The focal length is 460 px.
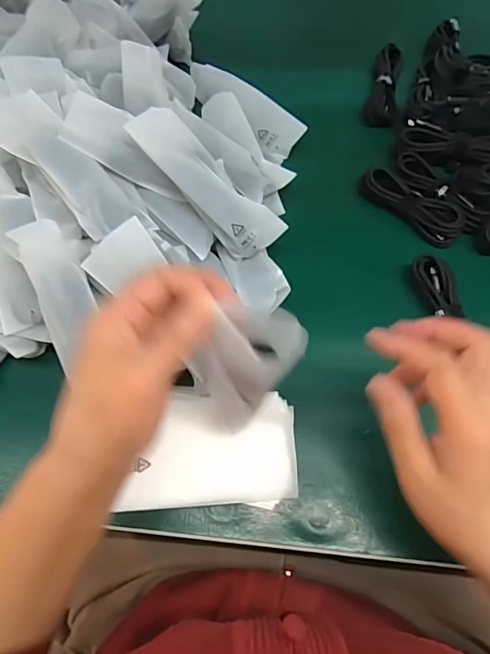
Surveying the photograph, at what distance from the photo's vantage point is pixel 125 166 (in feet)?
1.305

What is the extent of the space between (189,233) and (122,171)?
0.078 meters

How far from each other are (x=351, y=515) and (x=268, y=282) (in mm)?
205

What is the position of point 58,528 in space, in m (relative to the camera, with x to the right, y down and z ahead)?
(-0.100, 0.109, 0.248)

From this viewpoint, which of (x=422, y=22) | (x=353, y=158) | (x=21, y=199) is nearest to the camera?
(x=21, y=199)

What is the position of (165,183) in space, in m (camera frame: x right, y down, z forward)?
(-0.069, -0.126, 0.404)

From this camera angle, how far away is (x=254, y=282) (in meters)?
0.415

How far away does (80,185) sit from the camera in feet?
1.201

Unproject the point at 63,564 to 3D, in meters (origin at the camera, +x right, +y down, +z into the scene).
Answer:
(-0.104, 0.136, 0.264)

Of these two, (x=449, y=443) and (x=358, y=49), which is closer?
(x=449, y=443)

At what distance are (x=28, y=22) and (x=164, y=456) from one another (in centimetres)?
42.6

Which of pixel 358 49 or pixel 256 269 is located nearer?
pixel 256 269

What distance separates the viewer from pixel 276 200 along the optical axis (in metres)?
0.452

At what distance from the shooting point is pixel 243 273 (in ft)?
1.377

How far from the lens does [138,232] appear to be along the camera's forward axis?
362 millimetres

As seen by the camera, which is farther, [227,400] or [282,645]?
[227,400]

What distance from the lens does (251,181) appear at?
17.16 inches

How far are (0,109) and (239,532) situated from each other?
0.380 meters

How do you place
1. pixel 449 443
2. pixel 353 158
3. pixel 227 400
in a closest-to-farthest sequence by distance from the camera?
1. pixel 449 443
2. pixel 227 400
3. pixel 353 158

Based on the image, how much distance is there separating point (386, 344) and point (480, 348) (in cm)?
5.4

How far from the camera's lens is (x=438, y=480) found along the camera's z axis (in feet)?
0.825

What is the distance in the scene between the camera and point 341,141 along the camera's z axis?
52.6cm

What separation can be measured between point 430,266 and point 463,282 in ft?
0.167
